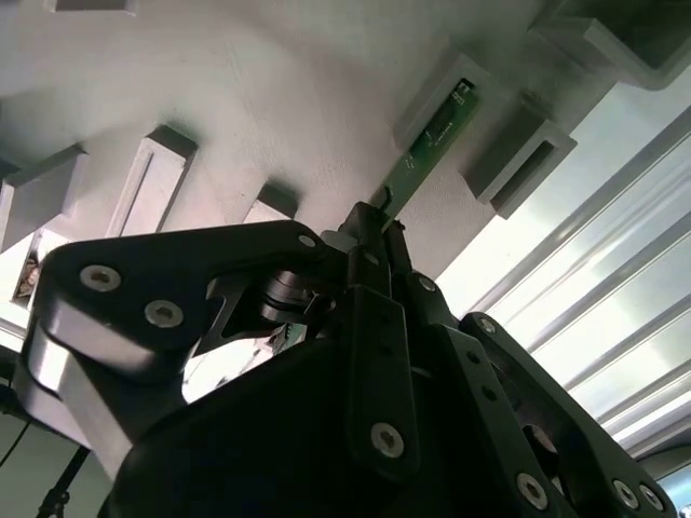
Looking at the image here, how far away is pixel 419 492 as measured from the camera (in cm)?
6.7

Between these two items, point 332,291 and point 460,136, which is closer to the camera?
point 332,291

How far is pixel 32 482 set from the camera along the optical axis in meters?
1.508

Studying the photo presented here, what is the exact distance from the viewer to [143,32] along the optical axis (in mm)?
151

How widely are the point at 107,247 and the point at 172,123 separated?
102 mm

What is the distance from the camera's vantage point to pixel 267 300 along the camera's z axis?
0.368 ft

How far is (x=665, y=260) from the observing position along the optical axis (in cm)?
19.8

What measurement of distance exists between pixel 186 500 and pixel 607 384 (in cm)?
25.9

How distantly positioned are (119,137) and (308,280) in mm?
113

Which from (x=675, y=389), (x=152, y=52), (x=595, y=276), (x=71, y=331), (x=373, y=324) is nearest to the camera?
(x=71, y=331)

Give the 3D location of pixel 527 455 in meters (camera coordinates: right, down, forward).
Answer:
(0.032, 0.035, 0.073)

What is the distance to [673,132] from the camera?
0.168m

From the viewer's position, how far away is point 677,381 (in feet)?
0.783

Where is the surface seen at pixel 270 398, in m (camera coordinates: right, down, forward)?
(-0.012, 0.024, 0.072)

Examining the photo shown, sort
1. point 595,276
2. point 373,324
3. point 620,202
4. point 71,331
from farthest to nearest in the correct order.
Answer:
point 595,276, point 620,202, point 373,324, point 71,331

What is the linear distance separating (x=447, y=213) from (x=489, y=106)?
4.6cm

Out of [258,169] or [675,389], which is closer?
[258,169]

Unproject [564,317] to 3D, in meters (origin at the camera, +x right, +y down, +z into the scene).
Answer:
(0.114, 0.032, 0.219)

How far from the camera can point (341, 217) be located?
18.6 centimetres

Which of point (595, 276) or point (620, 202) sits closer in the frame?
point (620, 202)

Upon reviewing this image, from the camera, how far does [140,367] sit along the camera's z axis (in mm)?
69

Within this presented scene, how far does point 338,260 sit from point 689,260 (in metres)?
0.179

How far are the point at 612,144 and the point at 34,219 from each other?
23.3 cm
